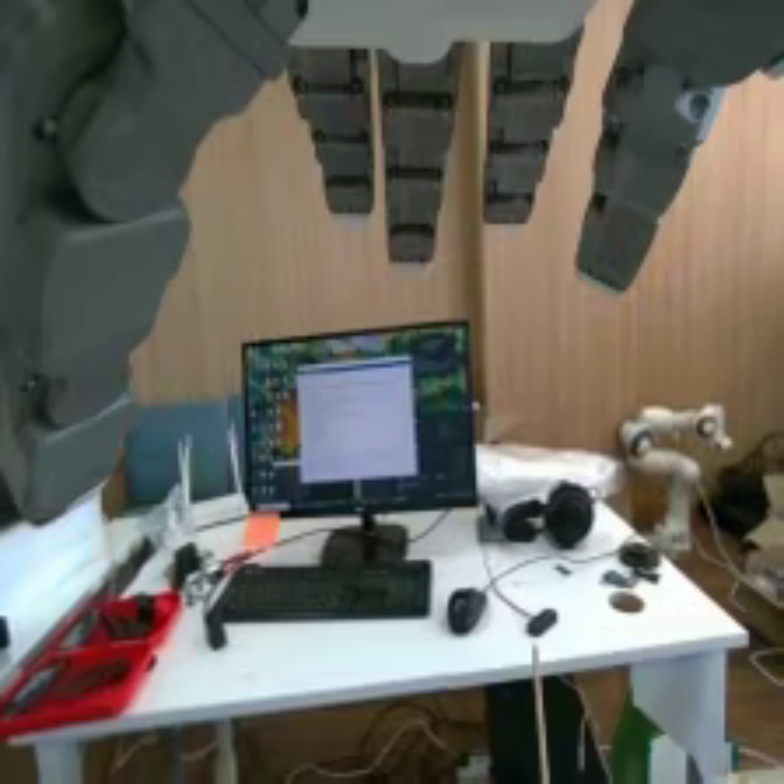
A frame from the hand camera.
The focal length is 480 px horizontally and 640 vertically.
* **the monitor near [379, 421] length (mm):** 532
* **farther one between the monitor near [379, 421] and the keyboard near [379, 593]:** monitor
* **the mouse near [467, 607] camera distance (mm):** 869
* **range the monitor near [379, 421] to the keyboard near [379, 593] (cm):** 29.7
